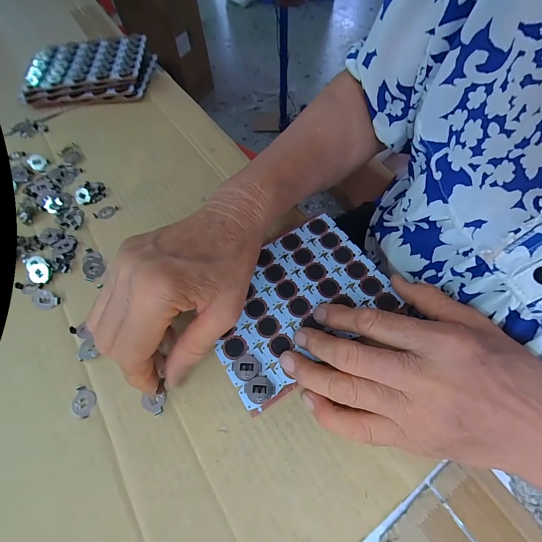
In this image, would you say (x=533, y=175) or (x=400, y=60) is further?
(x=400, y=60)

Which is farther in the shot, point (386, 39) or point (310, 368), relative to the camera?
point (386, 39)

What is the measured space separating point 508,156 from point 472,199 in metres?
0.033

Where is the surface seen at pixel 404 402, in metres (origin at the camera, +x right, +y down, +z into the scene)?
(0.075, 0.074, 0.166)

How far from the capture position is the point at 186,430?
20.2 centimetres

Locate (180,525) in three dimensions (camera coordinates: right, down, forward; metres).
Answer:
(-0.055, 0.153, 0.177)

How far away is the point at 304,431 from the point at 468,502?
0.103 m

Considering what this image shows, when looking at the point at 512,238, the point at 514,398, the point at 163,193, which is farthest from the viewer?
the point at 163,193

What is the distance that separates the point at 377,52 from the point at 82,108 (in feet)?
1.192

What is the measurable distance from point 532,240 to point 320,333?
14.4 centimetres

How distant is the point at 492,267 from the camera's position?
0.204 m

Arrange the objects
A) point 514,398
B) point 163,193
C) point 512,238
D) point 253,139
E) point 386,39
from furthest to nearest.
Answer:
point 253,139
point 163,193
point 386,39
point 512,238
point 514,398

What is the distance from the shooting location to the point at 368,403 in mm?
172

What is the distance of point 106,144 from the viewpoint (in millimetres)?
351

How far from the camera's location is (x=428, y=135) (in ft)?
0.755

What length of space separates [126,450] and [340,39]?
2.781 m

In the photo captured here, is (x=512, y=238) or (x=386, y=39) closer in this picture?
(x=512, y=238)

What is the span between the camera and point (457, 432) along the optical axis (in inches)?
6.31

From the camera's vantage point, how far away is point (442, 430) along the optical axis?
0.528 ft

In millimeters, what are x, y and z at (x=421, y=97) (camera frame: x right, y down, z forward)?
(127, -146, 248)

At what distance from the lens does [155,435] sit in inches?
7.91

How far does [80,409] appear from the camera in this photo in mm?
210

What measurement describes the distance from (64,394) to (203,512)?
5.10 inches
